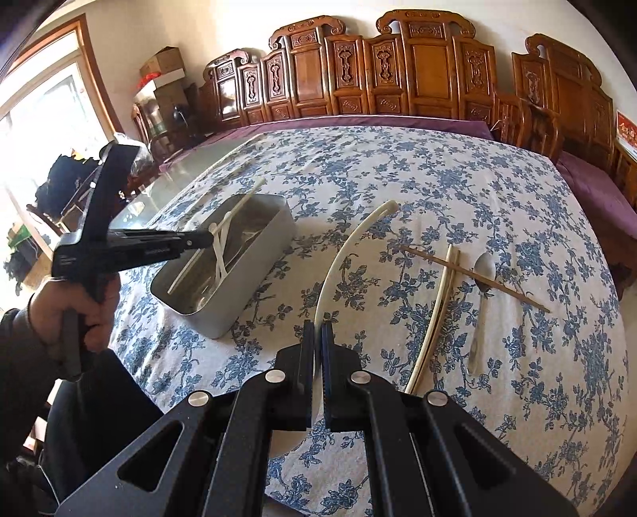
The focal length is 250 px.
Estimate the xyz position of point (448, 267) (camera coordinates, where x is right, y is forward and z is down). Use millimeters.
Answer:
(153, 257, -2)

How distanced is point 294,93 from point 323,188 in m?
1.27

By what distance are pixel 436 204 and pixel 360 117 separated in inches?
39.93

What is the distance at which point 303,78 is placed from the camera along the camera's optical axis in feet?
3.84

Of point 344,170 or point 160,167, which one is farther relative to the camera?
point 160,167

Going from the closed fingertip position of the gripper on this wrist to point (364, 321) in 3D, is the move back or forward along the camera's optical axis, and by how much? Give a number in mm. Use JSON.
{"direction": "forward", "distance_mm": 114}

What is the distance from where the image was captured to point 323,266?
0.30m

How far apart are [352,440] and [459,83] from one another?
4.633 ft

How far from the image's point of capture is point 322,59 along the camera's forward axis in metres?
1.04

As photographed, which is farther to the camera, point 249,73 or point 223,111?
point 223,111

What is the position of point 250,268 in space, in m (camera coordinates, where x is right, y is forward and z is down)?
(-0.078, 0.282, 0.000)

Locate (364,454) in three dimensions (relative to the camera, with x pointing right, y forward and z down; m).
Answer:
(0.039, 0.157, 0.154)

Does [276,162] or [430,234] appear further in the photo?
[276,162]

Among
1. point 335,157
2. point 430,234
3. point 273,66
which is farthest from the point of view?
point 273,66

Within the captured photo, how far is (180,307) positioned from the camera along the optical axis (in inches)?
12.08

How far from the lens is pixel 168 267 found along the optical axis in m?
0.30

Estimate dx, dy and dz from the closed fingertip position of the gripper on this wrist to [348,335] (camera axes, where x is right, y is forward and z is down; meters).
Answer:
(0.031, 0.108, 0.030)

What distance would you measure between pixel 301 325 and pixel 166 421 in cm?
20.6

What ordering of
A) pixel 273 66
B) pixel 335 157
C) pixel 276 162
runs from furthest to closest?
pixel 273 66, pixel 276 162, pixel 335 157

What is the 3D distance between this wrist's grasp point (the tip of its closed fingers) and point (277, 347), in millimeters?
130

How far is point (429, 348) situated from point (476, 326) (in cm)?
5.9

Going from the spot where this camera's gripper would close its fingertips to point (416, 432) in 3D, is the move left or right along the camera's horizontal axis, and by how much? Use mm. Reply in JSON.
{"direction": "right", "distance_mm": 32}

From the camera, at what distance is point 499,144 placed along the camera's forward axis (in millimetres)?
466

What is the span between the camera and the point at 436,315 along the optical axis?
0.23 meters

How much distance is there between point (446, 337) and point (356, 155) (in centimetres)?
43.9

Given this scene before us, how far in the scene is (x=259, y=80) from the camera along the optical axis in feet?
4.22

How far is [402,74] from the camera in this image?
3.017 feet
